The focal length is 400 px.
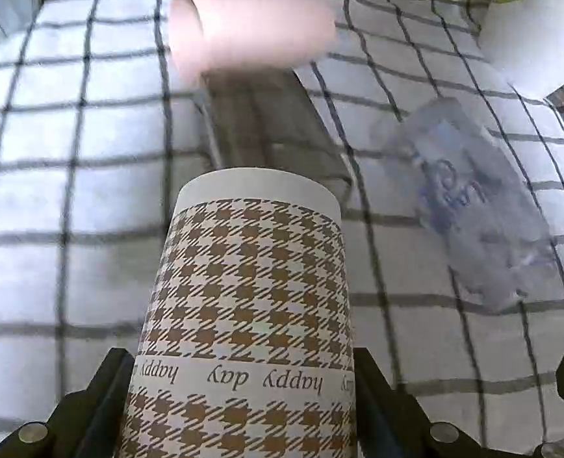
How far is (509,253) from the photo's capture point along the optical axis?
7.54 inches

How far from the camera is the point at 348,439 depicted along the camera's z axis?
8.2 centimetres

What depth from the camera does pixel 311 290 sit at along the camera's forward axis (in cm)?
9.2

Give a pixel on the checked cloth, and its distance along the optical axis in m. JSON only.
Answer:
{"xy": [13, 202], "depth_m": 0.203}

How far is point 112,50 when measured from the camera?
0.896ft

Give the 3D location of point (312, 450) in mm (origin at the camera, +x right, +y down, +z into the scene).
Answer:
(7, 45, 73)

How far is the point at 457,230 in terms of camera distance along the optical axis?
0.207 metres

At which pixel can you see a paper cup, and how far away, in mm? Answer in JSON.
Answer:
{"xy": [242, 365], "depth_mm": 77}

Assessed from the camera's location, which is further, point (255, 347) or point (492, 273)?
point (492, 273)

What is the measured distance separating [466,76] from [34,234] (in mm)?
392

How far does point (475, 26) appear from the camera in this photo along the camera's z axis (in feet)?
1.329

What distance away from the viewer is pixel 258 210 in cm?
9.7

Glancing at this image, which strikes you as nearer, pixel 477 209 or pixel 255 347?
pixel 255 347

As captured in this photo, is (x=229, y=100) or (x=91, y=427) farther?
(x=229, y=100)

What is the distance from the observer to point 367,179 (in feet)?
0.852

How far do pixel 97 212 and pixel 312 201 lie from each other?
15.7 cm

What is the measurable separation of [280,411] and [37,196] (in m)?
0.207

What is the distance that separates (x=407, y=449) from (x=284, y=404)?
2.8cm

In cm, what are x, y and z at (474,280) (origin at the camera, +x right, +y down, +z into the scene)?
(11.2, 2.8, 21.2)
